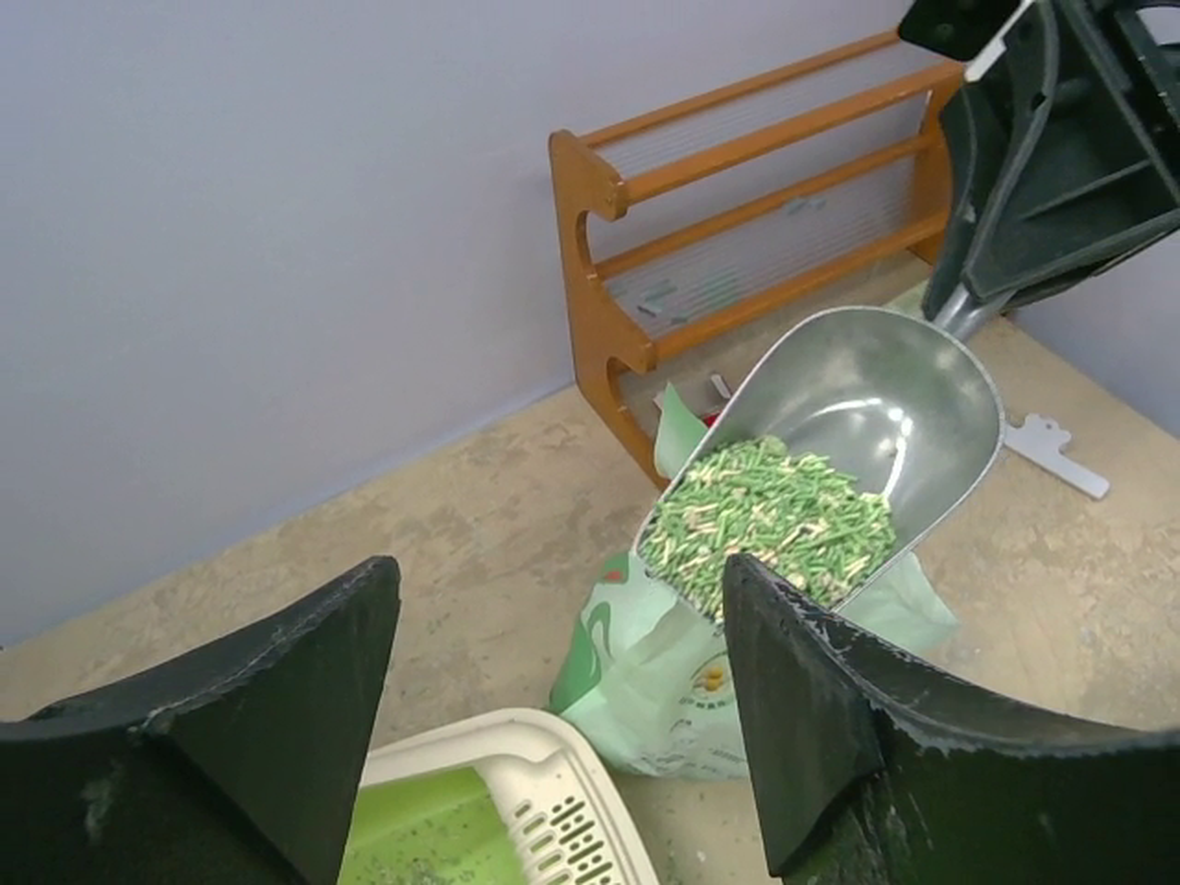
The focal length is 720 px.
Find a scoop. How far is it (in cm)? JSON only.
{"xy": [871, 388], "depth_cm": 26.5}
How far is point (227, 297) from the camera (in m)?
0.58
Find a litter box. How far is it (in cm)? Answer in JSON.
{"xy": [502, 797], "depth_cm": 48.5}
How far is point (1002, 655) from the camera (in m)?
0.60
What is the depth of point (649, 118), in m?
0.62
